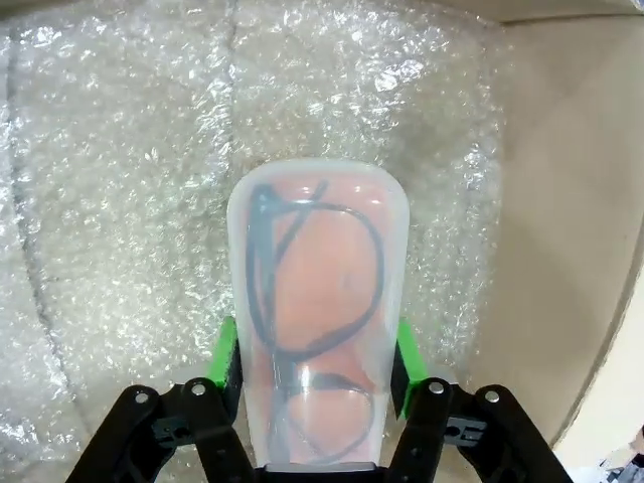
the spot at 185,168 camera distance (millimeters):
127
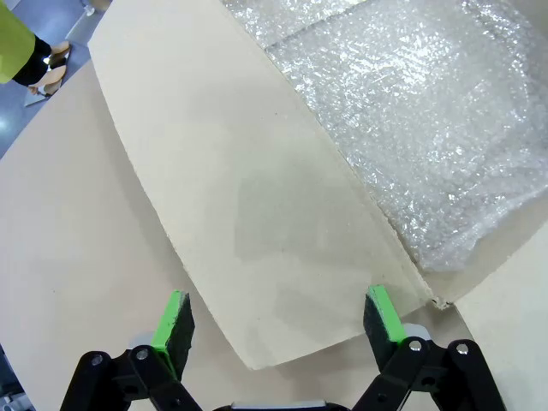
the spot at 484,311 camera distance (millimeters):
113
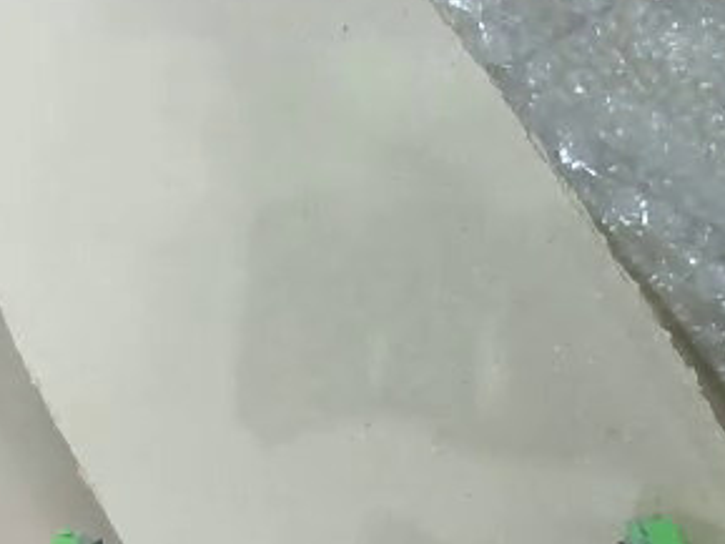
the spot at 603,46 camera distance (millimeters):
228
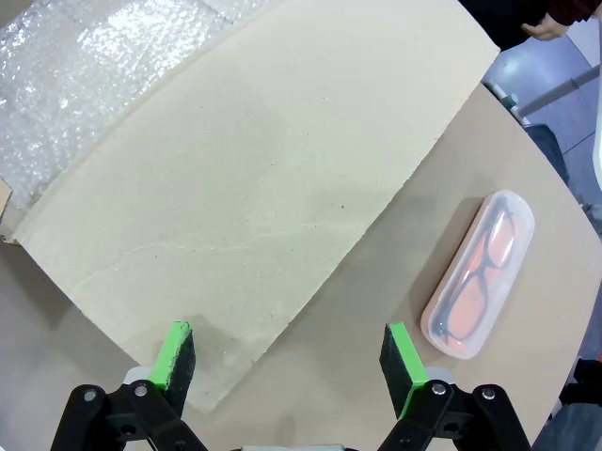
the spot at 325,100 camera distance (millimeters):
153
